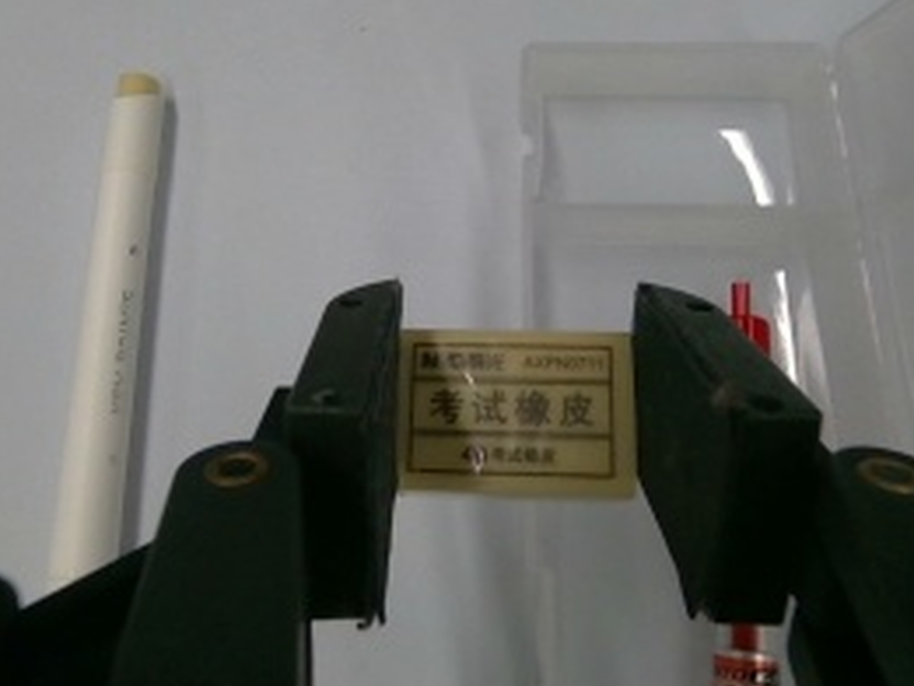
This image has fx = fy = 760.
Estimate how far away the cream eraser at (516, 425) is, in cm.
8.5
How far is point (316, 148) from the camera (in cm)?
19.4
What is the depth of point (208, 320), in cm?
17.9
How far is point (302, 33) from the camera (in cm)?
20.6
